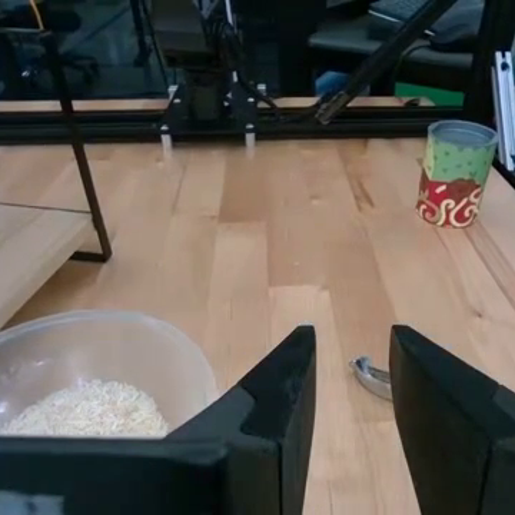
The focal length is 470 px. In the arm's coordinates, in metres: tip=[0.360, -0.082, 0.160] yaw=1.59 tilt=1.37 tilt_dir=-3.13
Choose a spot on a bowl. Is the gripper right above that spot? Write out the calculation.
Bowl: pixel (33, 394)
Spot straight below the gripper: below the image
Gap right in the image: about -0.163 m
Gap up in the image: about 0.102 m
Image right, in the arm's axes = (cos(yaw), sin(yaw)) = (cos(1.59), sin(1.59)) = (-0.019, 1.000)
Image up, in the arm's axes = (-sin(yaw), cos(yaw)) = (-1.000, -0.019)
Move = gap right * image right + gap up * image up = -0.163 * (-0.019, 1.000) + 0.102 * (-1.000, -0.019) = (-0.099, -0.165) m
Goal = tip + move = (0.360, -0.082) + (-0.099, -0.165) = (0.261, -0.247) m
Distance to move = sqrt((-0.099)^2 + (-0.165)^2) = 0.192 m
Lined up (within 0.02 m)? 0.192 >= 0.02, so no
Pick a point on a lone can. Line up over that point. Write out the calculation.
Lone can: pixel (455, 173)
Spot straight below the gripper: below the image
Gap right in the image: about 0.124 m
Gap up in the image: about 0.316 m
Image right, in the arm's axes = (cos(yaw), sin(yaw)) = (cos(1.59), sin(1.59)) = (-0.019, 1.000)
Image up, in the arm's axes = (-sin(yaw), cos(yaw)) = (-1.000, -0.019)
Move = gap right * image right + gap up * image up = 0.124 * (-0.019, 1.000) + 0.316 * (-1.000, -0.019) = (-0.318, 0.118) m
Goal = tip + move = (0.360, -0.082) + (-0.318, 0.118) = (0.042, 0.036) m
Distance to move = sqrt((-0.318)^2 + 0.118^2) = 0.339 m
Lined up to begin with (within 0.02 m)? 0.339 >= 0.02, so no
